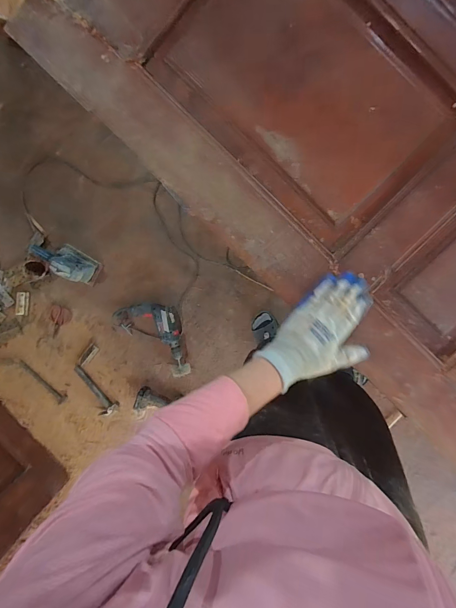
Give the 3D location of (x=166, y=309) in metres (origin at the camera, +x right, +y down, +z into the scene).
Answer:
(-0.255, 0.017, 1.262)

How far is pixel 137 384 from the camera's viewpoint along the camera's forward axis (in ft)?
4.547

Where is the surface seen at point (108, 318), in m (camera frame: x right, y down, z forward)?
(-0.519, 0.057, 1.325)

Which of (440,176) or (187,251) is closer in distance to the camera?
(440,176)

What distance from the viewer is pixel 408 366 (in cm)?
50.0

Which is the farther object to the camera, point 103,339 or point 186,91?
point 103,339

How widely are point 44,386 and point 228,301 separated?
3.201 ft

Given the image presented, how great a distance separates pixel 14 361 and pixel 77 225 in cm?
73.4

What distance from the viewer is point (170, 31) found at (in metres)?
0.432

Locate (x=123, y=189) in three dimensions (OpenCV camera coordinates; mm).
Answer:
(-426, -470, 1210)

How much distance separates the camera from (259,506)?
31.3 cm

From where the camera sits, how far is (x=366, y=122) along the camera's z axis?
43.7 centimetres

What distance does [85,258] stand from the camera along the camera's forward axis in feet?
4.123

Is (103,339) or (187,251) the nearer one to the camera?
(187,251)

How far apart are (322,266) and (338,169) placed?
151 mm

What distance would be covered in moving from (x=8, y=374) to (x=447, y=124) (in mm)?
1793

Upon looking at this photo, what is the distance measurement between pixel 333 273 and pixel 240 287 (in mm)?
754

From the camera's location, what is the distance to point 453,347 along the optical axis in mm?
491

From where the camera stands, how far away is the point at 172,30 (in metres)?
0.431

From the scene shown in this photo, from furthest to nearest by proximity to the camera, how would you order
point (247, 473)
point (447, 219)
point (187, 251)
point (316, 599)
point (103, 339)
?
point (103, 339), point (187, 251), point (447, 219), point (247, 473), point (316, 599)

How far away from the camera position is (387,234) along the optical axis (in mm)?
462

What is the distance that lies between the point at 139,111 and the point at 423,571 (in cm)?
59.5

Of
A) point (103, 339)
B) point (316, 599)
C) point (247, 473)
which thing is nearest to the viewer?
point (316, 599)
